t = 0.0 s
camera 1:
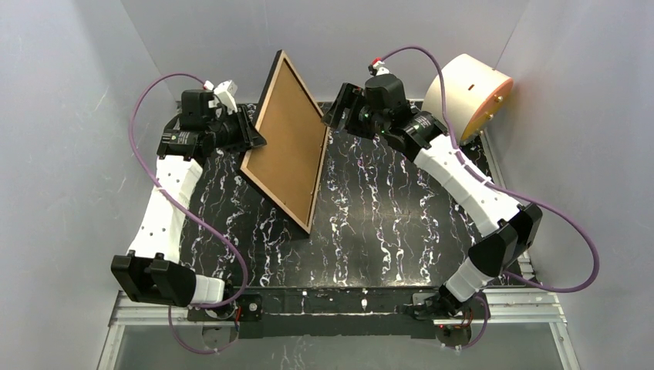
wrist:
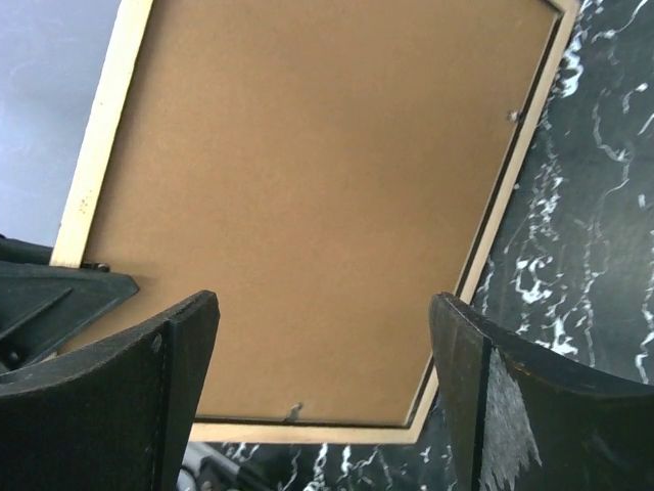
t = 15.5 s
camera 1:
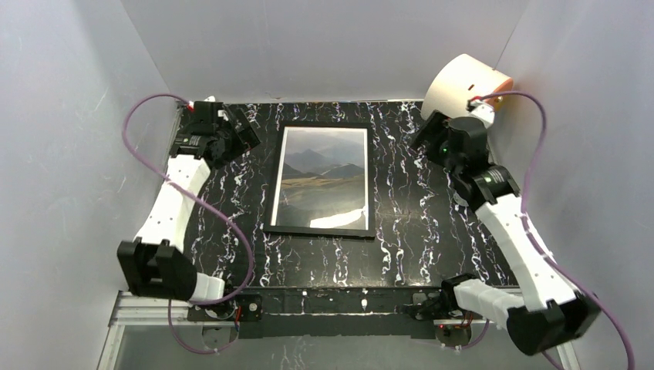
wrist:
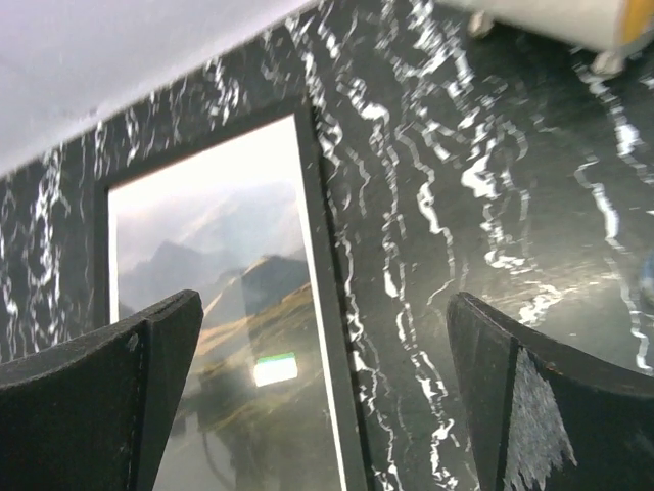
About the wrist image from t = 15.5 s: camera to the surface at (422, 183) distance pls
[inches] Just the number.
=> 17.3
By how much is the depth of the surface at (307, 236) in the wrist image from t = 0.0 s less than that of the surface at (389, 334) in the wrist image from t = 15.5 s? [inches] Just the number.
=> 3.5
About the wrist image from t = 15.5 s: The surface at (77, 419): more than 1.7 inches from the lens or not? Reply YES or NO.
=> YES.
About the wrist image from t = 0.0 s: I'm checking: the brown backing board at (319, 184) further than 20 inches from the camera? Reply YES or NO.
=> NO.
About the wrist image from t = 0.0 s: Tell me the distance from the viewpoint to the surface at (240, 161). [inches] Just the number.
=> 11.6
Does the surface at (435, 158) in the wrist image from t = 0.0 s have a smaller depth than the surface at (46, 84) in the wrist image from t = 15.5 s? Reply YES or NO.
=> YES.
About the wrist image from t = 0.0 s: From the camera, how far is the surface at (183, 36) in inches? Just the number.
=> 10.3
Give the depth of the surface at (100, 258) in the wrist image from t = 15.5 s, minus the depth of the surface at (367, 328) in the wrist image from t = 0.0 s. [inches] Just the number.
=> 9.2
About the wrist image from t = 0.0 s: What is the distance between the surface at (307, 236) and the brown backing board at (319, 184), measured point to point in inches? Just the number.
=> 1.6
